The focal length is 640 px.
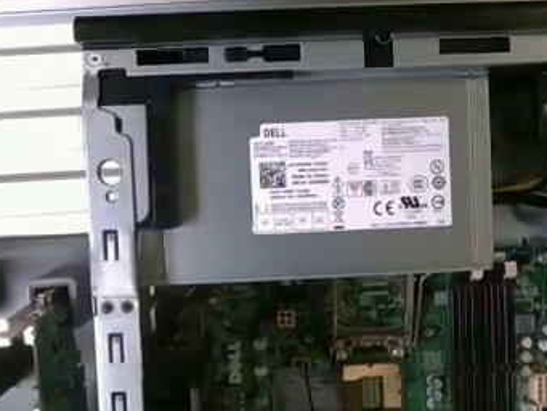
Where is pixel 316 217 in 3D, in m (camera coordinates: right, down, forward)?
(0.017, 0.005, 0.247)

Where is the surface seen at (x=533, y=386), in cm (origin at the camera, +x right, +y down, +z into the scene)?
(16.0, 11.1, 38.9)

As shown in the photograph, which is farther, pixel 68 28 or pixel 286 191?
pixel 68 28

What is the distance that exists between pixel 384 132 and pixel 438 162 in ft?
0.080

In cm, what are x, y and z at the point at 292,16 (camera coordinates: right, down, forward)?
(0.7, -7.0, 23.5)

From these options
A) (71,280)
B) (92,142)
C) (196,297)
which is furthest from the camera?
(196,297)

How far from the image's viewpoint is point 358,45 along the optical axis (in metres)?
0.236

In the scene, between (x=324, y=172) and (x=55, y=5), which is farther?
(x=55, y=5)

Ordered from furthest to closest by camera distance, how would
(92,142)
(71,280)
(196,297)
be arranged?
(196,297) → (71,280) → (92,142)

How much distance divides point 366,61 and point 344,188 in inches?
1.91

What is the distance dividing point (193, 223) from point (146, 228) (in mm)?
19

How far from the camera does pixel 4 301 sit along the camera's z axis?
396 millimetres

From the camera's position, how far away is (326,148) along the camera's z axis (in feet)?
0.810

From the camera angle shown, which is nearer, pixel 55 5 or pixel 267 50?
pixel 267 50

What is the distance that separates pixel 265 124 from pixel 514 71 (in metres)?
0.100

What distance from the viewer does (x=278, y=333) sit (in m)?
0.390

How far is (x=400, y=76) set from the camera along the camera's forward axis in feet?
0.808

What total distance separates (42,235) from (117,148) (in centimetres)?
19.6

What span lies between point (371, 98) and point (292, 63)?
0.113 ft

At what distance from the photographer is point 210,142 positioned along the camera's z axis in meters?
0.245

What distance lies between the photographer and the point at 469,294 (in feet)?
1.274

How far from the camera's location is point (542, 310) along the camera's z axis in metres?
0.396

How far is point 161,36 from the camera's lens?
0.766 feet
